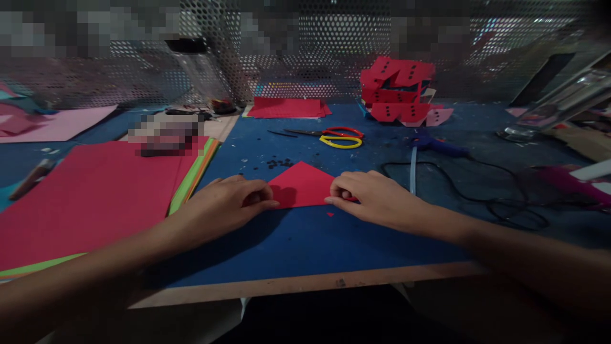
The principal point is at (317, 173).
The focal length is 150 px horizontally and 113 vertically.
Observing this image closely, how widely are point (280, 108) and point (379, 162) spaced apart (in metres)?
0.376

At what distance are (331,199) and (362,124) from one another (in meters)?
0.328

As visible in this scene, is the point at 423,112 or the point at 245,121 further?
the point at 245,121

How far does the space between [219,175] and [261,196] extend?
11.3cm

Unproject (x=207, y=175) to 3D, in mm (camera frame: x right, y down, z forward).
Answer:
(-200, 5, 273)

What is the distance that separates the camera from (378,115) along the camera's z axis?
1.267 feet

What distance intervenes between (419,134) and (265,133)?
0.369 metres

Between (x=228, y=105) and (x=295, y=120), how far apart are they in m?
0.206

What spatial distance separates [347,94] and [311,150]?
420 mm

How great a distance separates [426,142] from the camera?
0.324 metres

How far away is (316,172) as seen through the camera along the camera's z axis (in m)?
0.285

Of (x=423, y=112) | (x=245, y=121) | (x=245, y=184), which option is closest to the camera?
(x=245, y=184)

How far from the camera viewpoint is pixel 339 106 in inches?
19.78

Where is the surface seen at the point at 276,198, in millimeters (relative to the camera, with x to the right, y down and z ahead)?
(-66, 56, 241)

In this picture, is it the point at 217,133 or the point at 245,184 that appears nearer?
the point at 245,184

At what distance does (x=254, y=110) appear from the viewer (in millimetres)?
461

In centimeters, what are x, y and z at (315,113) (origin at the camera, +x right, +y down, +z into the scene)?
(-0.4, -24.0, 45.6)

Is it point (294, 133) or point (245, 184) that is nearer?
point (245, 184)

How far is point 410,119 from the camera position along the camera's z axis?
379mm

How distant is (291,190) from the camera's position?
0.833 feet

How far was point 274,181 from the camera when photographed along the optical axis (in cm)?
26.7

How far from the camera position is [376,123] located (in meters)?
0.428

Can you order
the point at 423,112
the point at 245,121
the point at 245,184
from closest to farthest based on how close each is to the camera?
the point at 245,184 → the point at 423,112 → the point at 245,121
